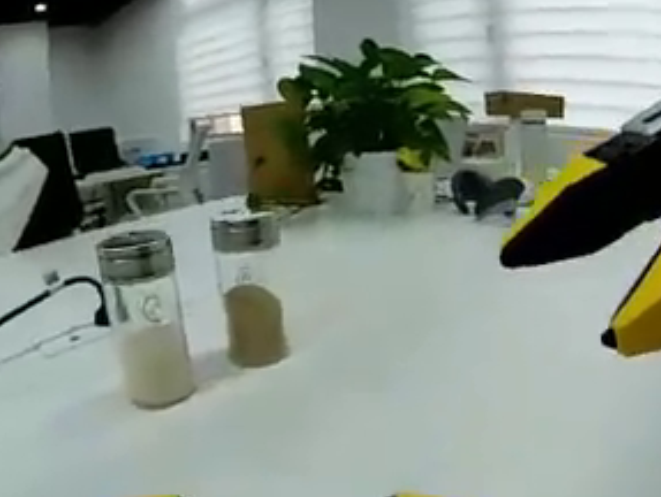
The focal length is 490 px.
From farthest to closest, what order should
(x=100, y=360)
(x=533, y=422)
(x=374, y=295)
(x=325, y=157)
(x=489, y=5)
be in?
(x=489, y=5) > (x=325, y=157) > (x=374, y=295) > (x=100, y=360) > (x=533, y=422)

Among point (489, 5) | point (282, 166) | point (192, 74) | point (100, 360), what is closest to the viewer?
point (100, 360)

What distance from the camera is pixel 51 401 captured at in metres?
0.33

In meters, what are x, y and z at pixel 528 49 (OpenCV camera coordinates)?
(1.038, -1.045, 2.225)

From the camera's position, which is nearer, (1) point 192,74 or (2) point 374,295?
(2) point 374,295

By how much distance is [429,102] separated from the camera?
88.1 centimetres

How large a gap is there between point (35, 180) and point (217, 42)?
3.17 metres

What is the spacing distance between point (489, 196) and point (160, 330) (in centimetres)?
74.3

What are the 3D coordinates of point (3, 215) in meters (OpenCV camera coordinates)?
(-0.759, -0.093, 0.945)

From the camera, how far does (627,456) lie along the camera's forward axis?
239 mm

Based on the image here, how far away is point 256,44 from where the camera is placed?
346.9 centimetres

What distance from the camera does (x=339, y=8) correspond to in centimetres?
290.5

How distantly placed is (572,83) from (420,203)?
1707 millimetres

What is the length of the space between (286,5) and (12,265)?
301.9 cm

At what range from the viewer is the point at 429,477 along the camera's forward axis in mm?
248

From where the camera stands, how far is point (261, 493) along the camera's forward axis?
0.24 meters

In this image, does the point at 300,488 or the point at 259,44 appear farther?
the point at 259,44

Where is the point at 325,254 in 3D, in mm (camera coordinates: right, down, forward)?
(-7, 8, 730)

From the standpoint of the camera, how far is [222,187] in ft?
9.74

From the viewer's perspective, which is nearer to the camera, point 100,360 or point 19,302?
point 100,360

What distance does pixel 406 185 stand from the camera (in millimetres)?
976

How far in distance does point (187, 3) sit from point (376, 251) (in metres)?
4.11

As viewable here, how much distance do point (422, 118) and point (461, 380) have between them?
2.444 feet
